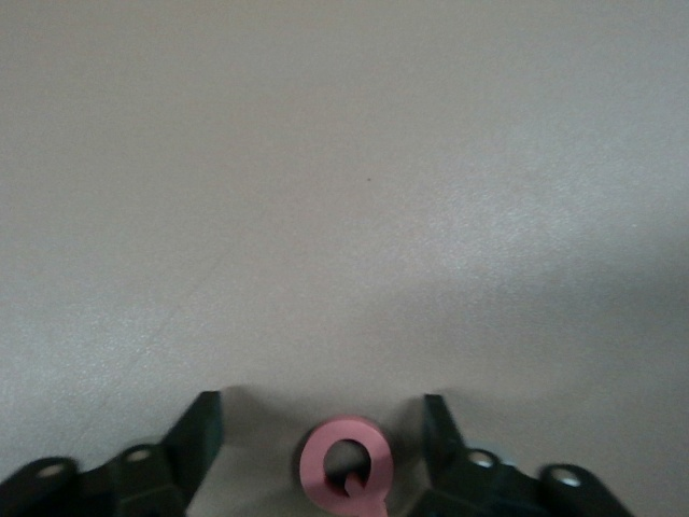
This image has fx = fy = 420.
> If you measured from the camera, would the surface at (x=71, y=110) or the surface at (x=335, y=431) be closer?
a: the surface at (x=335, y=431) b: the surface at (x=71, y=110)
a
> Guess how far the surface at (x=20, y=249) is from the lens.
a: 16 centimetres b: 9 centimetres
a
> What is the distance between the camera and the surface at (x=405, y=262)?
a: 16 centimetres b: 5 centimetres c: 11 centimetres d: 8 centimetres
a
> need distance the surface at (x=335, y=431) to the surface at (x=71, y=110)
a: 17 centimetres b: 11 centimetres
a
